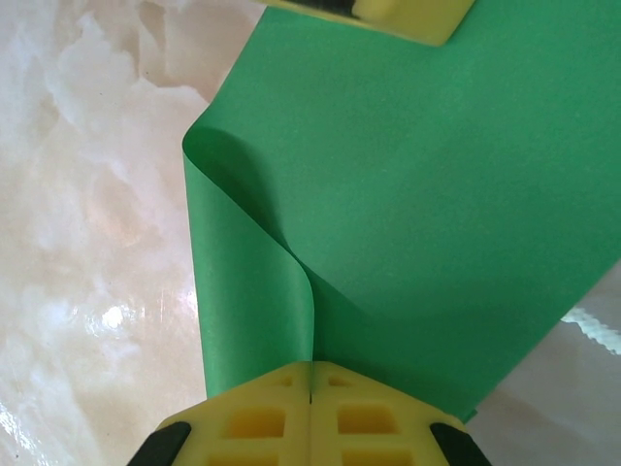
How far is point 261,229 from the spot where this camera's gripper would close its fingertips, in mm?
40

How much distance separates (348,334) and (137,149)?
3.11 inches

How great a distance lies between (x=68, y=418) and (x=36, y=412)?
0.015 m

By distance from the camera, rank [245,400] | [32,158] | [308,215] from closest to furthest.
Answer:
1. [245,400]
2. [308,215]
3. [32,158]

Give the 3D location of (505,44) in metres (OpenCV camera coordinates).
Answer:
(0.039, -0.039, 0.077)

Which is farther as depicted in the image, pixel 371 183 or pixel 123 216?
pixel 123 216

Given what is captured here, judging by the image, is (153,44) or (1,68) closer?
(153,44)

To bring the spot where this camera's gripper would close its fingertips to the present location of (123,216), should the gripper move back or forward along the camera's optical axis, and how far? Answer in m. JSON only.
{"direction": "forward", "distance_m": 0.020}

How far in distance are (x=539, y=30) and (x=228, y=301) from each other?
9.1cm

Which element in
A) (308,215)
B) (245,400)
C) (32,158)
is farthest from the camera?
(32,158)

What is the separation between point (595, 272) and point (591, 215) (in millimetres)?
11

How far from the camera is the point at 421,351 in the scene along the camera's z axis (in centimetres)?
8.6

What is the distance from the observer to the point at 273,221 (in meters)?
0.097

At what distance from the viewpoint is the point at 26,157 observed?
0.125m

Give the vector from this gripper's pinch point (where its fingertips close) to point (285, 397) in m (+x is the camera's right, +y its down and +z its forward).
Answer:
(-0.005, -0.005, -0.021)

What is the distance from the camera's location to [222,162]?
3.96 inches

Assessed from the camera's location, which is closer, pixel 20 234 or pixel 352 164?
pixel 352 164

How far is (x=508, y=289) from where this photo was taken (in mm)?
79

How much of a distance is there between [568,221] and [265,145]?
0.069 m

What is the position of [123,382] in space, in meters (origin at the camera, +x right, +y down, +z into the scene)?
(-0.058, 0.045, 0.117)

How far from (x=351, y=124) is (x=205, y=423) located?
0.068 metres

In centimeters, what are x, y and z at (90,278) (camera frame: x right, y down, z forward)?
(-6.9, 1.3, 11.9)

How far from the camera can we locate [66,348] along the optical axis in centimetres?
12.4

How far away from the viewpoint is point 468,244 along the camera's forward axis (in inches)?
3.20

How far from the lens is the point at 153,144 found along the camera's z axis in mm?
108

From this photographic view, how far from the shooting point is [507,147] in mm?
78

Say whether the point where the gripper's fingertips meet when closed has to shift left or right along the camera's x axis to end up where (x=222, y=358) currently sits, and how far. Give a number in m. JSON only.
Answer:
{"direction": "left", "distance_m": 0.024}
